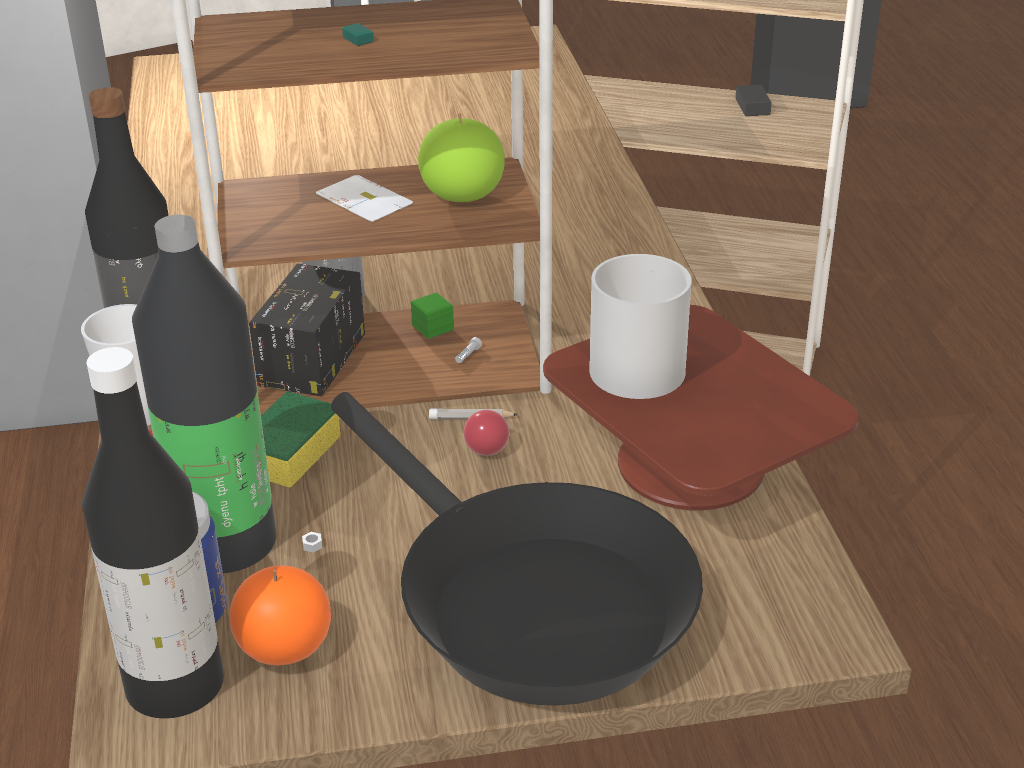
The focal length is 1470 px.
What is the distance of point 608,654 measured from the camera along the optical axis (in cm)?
115.9

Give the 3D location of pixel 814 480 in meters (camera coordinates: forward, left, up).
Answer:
(2.609, -0.535, -0.171)

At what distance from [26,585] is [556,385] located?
4.604 feet

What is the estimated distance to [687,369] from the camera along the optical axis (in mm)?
1339

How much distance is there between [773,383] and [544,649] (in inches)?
13.14

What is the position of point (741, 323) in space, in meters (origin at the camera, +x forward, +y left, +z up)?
(3.038, -0.473, 0.125)

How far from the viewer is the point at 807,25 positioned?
374.5cm

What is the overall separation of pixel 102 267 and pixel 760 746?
120.5cm

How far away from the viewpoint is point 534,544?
126.8 cm

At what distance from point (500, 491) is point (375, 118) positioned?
882 millimetres

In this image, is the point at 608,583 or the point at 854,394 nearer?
the point at 608,583

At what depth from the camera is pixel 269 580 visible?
1.133m

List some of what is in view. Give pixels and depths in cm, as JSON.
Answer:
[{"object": "card", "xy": [364, 198], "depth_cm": 142.9}, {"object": "box", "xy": [307, 329], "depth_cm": 141.2}]

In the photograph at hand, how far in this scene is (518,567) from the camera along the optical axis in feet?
4.081

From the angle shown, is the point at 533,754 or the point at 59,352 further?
the point at 59,352

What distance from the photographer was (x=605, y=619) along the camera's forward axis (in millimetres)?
1191

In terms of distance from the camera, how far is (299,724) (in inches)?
43.63

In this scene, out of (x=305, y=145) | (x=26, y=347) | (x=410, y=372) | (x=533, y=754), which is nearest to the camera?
(x=410, y=372)
